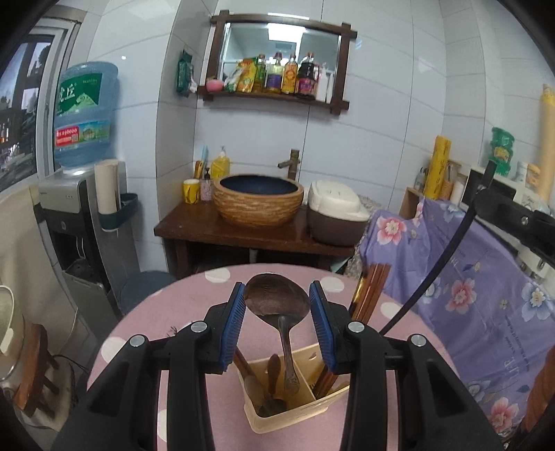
From the lens, the holder at 300,411 is about 172 mm away.
The distance from the camera to the spot at pixel 171,90 is 629 mm.
The spot at pixel 253,184 appears at a camera distance of 1008 mm.
The depth of the spot at pixel 136,286 is 756 mm.
From where the picture was taken, the spot at pixel 408,130 is about 976 mm away.
Along the camera's viewing axis, the spot at pixel 310,151 is 1056 mm out.
